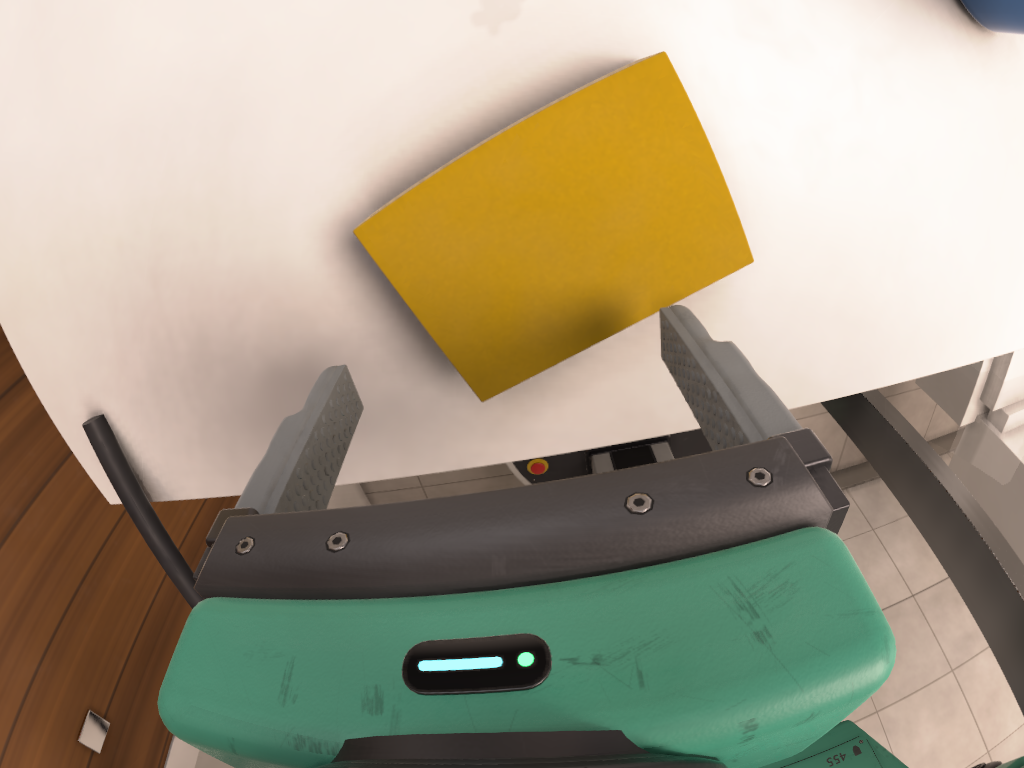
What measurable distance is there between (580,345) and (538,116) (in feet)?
0.297

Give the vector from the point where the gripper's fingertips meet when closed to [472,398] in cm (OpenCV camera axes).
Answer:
(-1.7, 1.6, 7.7)

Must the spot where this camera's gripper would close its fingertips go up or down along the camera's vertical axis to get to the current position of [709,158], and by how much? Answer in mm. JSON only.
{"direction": "up", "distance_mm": 73}

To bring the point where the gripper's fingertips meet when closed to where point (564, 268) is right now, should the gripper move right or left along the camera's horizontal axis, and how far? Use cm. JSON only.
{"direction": "right", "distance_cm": 2.2}

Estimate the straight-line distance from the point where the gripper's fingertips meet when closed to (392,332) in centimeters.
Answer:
7.9

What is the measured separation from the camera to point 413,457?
26.2cm

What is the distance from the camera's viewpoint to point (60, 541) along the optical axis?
14.64 inches

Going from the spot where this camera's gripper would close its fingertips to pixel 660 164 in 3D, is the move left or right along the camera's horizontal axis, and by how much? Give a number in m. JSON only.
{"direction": "right", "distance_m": 0.056}

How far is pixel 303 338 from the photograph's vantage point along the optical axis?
0.220 metres

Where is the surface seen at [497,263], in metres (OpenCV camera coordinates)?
(-0.005, -0.044, 0.171)

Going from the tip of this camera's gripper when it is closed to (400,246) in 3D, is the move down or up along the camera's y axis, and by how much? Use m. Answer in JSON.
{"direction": "up", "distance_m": 0.042}

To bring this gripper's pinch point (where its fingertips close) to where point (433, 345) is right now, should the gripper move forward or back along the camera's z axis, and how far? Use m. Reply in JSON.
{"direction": "forward", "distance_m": 0.060}

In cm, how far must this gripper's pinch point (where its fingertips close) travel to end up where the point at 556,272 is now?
3.9

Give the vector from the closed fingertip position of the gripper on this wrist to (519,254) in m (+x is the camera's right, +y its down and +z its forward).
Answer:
(0.006, -0.039, 0.004)

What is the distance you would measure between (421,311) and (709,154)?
12.4 centimetres

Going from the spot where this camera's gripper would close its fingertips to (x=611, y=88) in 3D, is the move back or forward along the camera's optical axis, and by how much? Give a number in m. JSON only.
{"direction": "back", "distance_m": 0.028}

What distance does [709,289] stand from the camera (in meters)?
0.211

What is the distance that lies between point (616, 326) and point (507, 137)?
0.084 meters

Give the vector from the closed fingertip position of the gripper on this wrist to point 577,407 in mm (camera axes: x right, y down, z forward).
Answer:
(37, 21, 81)

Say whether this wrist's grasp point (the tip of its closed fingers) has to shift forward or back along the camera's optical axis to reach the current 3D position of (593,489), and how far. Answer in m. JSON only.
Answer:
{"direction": "back", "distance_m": 0.089}
